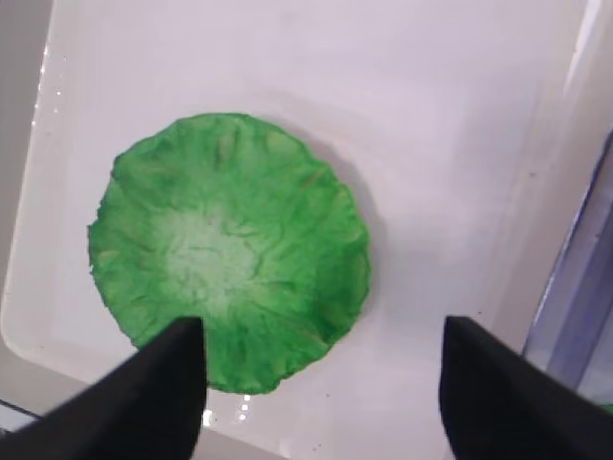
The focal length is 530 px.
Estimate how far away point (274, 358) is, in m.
0.221
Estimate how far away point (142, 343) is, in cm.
23.4
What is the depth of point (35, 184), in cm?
26.1
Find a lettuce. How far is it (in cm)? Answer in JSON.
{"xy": [224, 226], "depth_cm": 22.2}
